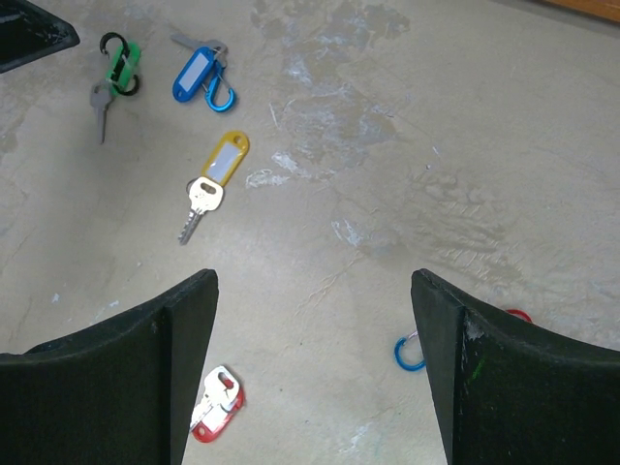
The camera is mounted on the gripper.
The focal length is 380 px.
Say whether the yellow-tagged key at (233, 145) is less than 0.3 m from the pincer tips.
yep
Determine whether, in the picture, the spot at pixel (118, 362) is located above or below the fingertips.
In the picture, the spot at pixel (118, 362) is below the fingertips.
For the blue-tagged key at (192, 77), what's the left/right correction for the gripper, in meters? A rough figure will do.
To be in line with the blue-tagged key at (192, 77), the fingertips should slide 0.10 m left.
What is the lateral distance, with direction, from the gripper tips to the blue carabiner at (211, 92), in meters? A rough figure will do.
With respect to the gripper tips, the lateral displacement of the blue carabiner at (211, 92) is 0.08 m left.
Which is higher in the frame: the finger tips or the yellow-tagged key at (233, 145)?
The yellow-tagged key at (233, 145) is higher in the frame.
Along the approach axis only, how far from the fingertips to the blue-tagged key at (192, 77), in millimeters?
The gripper's remaining advance to be level with the blue-tagged key at (192, 77) is 204 mm.
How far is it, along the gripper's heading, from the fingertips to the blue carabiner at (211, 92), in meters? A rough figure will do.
Looking down the gripper's axis, the fingertips are behind the blue carabiner at (211, 92) by 0.19 m.
